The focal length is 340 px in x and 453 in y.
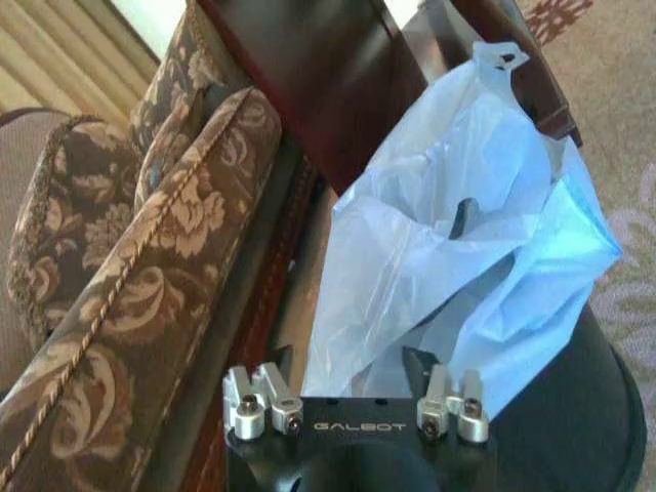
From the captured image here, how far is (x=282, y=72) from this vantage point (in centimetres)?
68.3

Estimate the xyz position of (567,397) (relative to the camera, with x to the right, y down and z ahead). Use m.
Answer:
(0.205, 0.097, 0.289)

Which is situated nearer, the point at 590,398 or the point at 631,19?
the point at 590,398

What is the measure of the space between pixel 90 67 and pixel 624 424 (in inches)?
127.58

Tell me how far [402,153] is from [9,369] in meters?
1.44

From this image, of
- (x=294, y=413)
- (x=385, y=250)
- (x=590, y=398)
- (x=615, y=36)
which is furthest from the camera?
(x=615, y=36)

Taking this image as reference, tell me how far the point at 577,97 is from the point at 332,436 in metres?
0.78

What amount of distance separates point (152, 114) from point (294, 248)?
0.84 m

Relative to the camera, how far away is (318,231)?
122.1 cm

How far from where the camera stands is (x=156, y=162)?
1058 millimetres

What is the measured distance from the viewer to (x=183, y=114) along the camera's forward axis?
112.7cm

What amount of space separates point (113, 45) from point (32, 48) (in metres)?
0.59

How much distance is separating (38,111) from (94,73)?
1.13 meters

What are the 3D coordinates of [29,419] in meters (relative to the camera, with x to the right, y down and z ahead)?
(-0.451, 0.190, 0.493)

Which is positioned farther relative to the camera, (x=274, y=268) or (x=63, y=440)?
(x=274, y=268)

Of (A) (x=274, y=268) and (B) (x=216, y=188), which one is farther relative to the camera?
(A) (x=274, y=268)

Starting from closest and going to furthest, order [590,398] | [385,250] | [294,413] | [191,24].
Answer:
1. [294,413]
2. [385,250]
3. [590,398]
4. [191,24]

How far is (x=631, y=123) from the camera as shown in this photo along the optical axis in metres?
0.54

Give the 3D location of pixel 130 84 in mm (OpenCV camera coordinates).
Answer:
(-1659, -1015, 2720)

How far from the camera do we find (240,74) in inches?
48.53

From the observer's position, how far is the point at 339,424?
0.12m

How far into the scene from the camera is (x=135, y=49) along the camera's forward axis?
112.52 inches

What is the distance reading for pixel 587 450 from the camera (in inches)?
12.02
